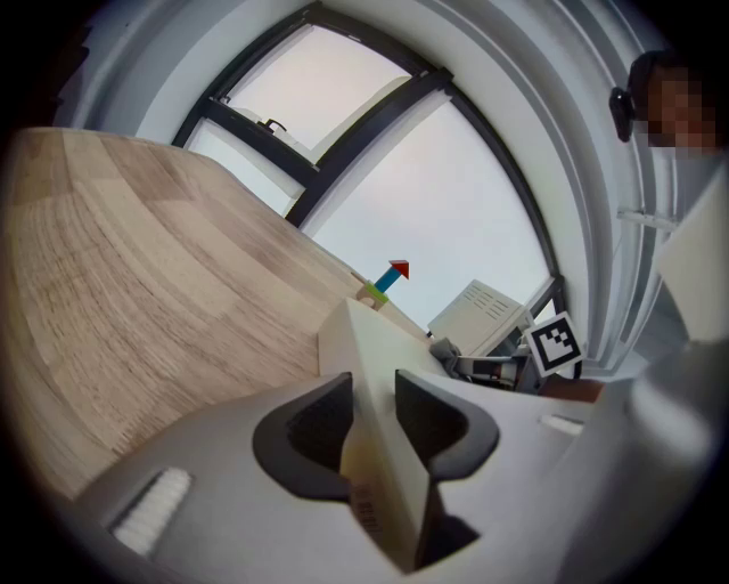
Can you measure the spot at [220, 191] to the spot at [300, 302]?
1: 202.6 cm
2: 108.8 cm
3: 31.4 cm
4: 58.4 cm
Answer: 3
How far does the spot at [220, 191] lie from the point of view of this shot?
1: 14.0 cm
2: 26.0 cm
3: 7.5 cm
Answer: 2
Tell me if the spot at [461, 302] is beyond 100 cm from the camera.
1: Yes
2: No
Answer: 2
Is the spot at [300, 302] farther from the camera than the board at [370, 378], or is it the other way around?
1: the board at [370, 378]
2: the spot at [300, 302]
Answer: 2
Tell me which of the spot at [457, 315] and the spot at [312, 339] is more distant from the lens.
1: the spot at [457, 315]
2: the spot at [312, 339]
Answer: 1
